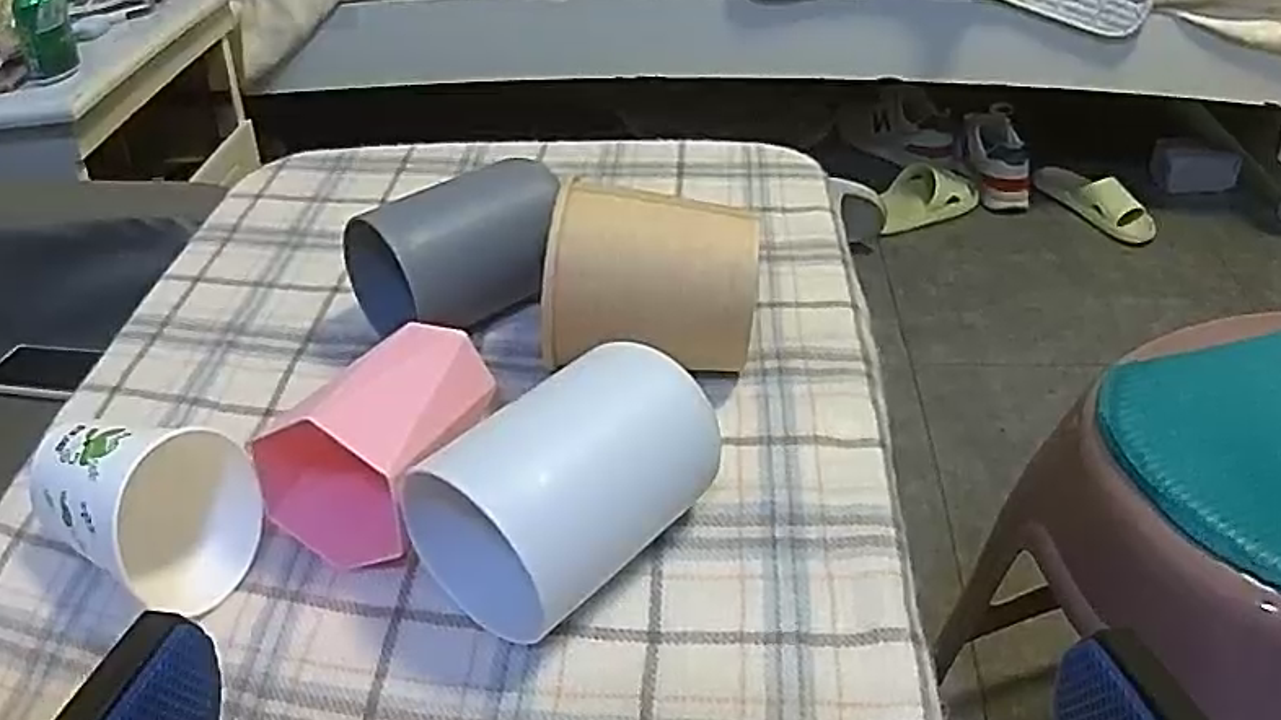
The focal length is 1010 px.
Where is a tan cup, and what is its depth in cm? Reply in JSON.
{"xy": [652, 276], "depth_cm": 41.5}
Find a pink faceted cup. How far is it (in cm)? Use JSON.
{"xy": [375, 456], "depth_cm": 33.7}
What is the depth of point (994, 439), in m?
1.171
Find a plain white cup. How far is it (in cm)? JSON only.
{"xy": [563, 489], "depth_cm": 31.7}
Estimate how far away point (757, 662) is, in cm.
32.7
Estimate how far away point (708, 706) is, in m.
0.313
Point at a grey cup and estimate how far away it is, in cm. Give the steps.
Pixel: (449, 251)
Edges: (436, 185), (490, 325)
Size in the image = sqrt((490 - 436)^2 + (325 - 185)^2) = 150 px
Real size ≈ 7.2 cm
Depth = focal length * real size / size in the image = 1010 * 7.2 / 150 = 48.5 cm
